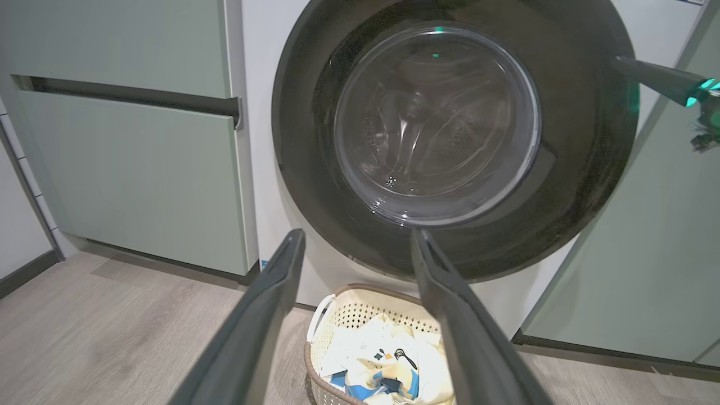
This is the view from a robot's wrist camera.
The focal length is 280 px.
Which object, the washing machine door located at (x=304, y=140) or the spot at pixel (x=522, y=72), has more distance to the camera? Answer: The washing machine door located at (x=304, y=140)
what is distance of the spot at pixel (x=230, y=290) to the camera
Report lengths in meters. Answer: 0.736 m
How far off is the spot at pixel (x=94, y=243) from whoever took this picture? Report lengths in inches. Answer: 33.5 in
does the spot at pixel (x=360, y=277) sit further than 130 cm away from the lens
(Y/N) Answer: N
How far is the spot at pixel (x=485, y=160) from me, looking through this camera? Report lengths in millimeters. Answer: 446 mm
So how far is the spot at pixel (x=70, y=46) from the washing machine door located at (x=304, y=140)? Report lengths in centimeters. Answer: 48.2 cm
